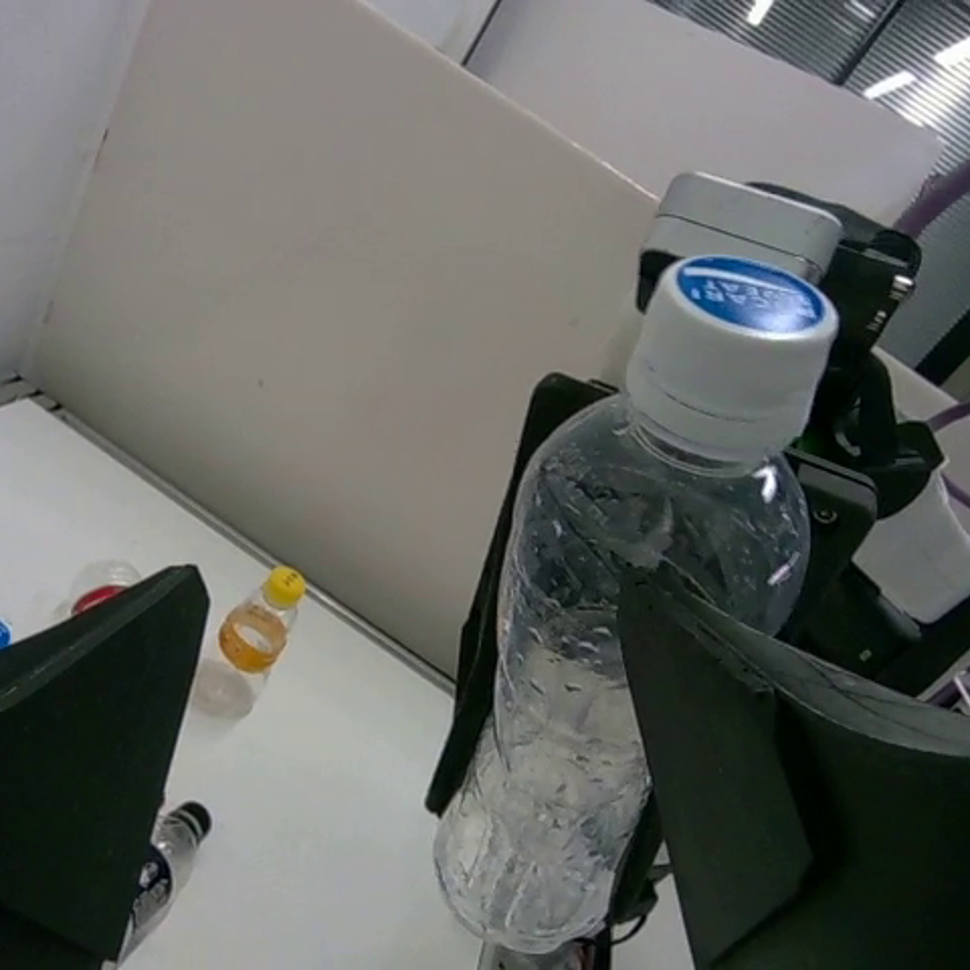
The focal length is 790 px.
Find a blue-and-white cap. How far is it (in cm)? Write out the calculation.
Position in the image: (726, 364)
Opposite edges: (644, 329), (814, 386)
Span in the image = √((814 − 644)² + (386 − 329)²) = 179 px
Actual span ≈ 2.9 cm
Depth = focal length × actual span ÷ span in the image = 790 × 2.9 ÷ 179 = 12.8 cm
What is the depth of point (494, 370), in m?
0.818
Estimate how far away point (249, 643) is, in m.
0.674
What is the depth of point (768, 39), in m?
2.603
